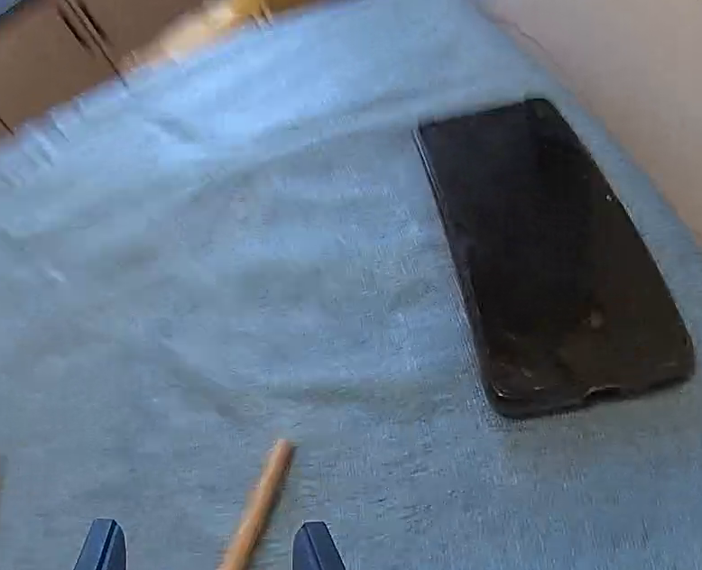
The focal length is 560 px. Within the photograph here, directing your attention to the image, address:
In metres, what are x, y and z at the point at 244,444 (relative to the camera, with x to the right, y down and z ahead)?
(-0.038, 0.057, 0.191)

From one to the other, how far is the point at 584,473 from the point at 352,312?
107mm

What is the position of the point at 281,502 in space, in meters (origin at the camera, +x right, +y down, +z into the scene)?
(-0.022, 0.072, 0.173)

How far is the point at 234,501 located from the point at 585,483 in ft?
0.39

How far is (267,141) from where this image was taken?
1.047ft

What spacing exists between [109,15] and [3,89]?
14.76 inches

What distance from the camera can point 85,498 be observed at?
18.9 centimetres

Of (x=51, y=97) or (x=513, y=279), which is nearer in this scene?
(x=513, y=279)

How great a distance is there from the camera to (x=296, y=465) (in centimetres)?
18.1

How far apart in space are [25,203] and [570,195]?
37.1 cm

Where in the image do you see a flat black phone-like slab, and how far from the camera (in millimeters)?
(559, 256), 205 millimeters

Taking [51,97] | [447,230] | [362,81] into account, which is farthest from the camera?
[51,97]

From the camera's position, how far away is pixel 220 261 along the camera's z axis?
259 mm

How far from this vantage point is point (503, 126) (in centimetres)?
26.2

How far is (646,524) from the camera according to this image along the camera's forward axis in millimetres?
139

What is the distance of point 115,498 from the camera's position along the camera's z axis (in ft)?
0.61

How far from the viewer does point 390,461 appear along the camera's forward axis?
6.88 inches

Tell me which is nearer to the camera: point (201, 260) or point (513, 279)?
point (513, 279)
